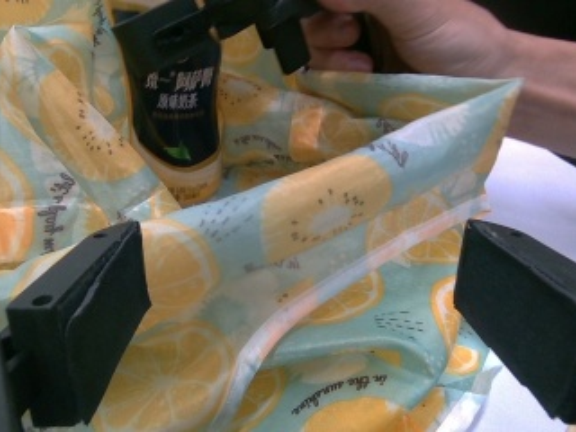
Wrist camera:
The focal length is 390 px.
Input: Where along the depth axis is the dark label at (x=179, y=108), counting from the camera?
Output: Roughly 0.204 m from the viewpoint.
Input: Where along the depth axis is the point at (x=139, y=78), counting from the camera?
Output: Roughly 0.188 m from the viewpoint.
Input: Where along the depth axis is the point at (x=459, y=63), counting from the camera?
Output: Roughly 0.200 m from the viewpoint.
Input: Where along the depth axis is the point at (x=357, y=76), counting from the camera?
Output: Roughly 0.209 m from the viewpoint.
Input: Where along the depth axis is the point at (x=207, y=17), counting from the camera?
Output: Roughly 0.179 m from the viewpoint.
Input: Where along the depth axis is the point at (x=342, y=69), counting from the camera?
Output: Roughly 0.213 m from the viewpoint.
